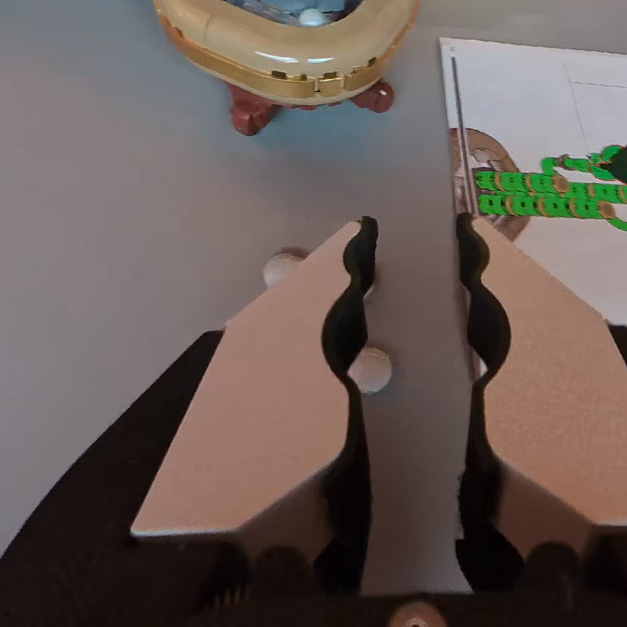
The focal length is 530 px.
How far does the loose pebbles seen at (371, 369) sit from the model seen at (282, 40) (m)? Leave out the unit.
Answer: 0.119
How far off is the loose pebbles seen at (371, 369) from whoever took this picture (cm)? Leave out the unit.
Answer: 19.0
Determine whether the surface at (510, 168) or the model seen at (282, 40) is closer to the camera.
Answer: model seen at (282, 40)
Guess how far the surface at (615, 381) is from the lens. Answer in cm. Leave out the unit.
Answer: 7.6
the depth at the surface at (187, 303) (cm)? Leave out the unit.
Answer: 20.7
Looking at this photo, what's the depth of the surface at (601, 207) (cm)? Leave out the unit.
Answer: 21.5
